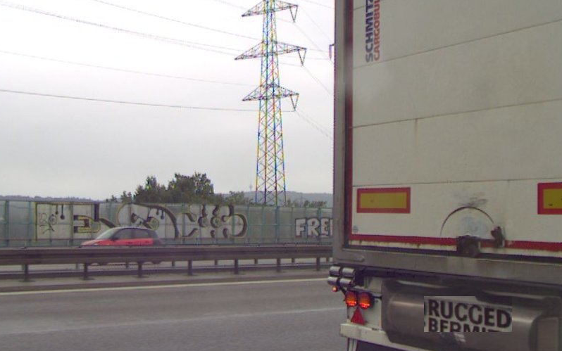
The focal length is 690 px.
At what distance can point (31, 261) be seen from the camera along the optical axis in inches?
572

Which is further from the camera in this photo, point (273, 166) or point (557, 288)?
point (273, 166)

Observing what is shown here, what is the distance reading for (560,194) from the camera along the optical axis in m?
3.60

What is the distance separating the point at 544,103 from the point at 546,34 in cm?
31

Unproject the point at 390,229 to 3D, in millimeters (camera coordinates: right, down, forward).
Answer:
(599, 301, 4071)

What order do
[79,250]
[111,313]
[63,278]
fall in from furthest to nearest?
1. [79,250]
2. [63,278]
3. [111,313]

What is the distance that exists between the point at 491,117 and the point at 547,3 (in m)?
0.56

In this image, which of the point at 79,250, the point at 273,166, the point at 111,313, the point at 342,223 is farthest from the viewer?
the point at 79,250

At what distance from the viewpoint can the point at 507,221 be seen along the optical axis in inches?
142

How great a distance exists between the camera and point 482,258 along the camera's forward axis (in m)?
3.67

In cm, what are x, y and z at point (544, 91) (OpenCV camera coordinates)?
(124, -38, 364)

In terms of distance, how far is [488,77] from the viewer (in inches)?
147

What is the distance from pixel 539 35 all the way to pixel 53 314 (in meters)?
7.03

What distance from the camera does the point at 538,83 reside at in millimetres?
3642

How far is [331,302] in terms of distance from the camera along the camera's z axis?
14.2 ft

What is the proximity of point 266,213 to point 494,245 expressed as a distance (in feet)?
5.41

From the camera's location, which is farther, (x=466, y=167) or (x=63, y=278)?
(x=63, y=278)

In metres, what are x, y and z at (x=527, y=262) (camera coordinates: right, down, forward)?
(1.20, 0.42, 3.69)

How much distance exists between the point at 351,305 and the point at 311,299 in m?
0.38

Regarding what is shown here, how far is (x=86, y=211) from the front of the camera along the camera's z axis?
116 feet

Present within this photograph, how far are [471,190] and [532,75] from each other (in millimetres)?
603

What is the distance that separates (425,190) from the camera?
388 centimetres

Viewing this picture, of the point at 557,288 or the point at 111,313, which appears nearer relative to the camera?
the point at 557,288
